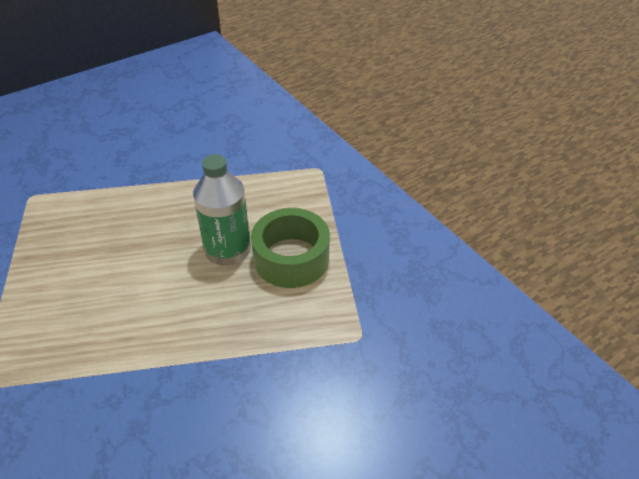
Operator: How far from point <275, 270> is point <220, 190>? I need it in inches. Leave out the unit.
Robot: 5.0
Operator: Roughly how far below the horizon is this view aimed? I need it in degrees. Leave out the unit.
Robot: 46
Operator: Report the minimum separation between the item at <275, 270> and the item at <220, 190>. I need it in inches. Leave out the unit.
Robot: 0.3
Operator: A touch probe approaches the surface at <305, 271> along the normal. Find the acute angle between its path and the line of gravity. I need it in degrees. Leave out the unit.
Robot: 90
